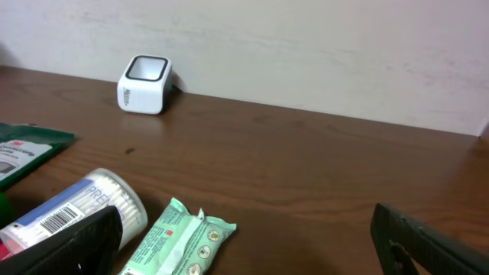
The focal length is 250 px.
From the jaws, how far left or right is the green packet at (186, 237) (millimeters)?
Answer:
left: 56 mm
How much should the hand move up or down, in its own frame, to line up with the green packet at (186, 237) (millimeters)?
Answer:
down: 119 mm
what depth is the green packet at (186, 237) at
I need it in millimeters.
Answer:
around 242 mm
